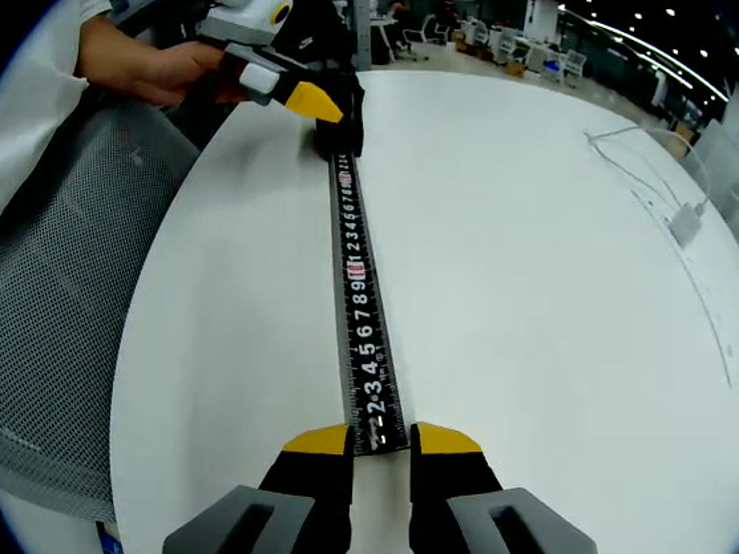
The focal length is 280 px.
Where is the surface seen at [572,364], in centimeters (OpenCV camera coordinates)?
(12.3, 5.3, 13.2)

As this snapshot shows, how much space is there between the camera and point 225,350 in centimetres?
14.6

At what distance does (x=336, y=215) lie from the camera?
193mm

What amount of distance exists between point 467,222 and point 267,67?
20.3 centimetres

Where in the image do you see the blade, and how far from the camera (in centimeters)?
(356,279), 15.8 centimeters

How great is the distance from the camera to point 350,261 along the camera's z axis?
0.546 feet

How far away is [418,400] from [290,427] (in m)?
0.066

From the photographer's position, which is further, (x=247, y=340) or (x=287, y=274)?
(x=287, y=274)

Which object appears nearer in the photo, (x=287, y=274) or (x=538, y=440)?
(x=538, y=440)

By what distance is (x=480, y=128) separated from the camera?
29.3 cm

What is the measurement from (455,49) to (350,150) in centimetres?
460.1

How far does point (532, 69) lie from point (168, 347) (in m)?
4.265

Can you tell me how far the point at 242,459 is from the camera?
112mm

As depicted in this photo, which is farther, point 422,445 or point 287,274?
point 287,274

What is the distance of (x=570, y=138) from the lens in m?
0.306

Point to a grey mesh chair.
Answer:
(47, 347)

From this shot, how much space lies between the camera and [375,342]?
13.6cm

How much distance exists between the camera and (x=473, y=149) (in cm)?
26.0

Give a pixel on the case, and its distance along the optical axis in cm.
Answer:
(340, 132), 23.4 cm

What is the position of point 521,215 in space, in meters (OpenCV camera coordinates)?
(0.124, -0.051, 0.202)
